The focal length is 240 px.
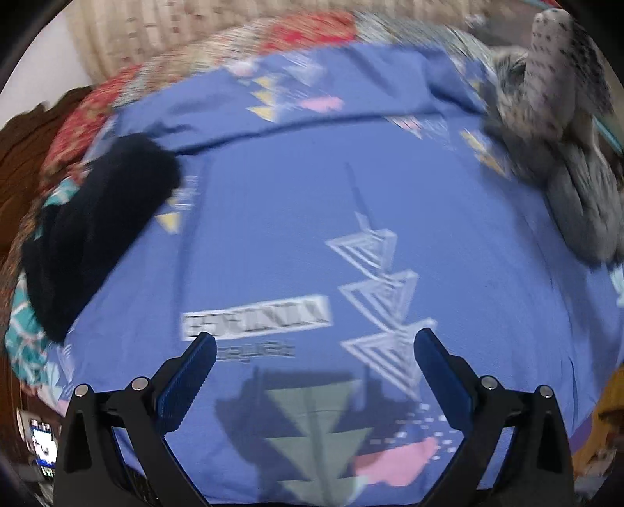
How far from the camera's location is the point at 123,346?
0.260m

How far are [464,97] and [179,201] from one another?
0.666m

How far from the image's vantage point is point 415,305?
242 mm

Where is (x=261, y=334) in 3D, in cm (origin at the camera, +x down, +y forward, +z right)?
(7.4, 25.2, -5.6)

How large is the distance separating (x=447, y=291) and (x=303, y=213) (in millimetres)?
210

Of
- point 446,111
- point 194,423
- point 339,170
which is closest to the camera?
point 194,423

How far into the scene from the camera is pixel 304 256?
0.954 ft

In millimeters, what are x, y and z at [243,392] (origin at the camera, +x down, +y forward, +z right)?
(132, 221, -74)

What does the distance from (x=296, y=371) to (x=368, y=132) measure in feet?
1.361

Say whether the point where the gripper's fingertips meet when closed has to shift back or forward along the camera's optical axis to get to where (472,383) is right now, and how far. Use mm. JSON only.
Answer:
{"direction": "back", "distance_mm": 67}

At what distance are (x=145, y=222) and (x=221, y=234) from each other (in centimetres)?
19.5

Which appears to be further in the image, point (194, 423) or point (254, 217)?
point (254, 217)

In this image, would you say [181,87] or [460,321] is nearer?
[460,321]

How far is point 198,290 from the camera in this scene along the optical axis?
281 millimetres

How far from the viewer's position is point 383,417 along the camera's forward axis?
192 mm

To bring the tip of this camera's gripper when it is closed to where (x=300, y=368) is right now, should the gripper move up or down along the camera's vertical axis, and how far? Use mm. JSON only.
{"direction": "down", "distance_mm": 69}

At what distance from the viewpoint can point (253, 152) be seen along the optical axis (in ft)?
1.330

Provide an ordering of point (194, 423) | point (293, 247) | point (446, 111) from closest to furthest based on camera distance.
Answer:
point (194, 423), point (293, 247), point (446, 111)

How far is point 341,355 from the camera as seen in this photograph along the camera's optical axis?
0.231 metres

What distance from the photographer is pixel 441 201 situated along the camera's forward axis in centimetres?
29.7

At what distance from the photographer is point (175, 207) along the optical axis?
0.371 m

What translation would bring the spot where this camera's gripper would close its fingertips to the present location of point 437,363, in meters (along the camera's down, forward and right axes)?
(0.006, -0.045, 0.053)

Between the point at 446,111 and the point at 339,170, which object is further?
the point at 446,111

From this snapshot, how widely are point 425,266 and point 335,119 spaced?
1.141ft

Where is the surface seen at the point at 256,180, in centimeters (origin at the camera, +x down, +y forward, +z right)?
(-13.9, 36.6, -9.2)

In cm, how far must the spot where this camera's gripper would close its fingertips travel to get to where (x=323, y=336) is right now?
12.0

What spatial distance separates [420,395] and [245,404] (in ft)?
0.585
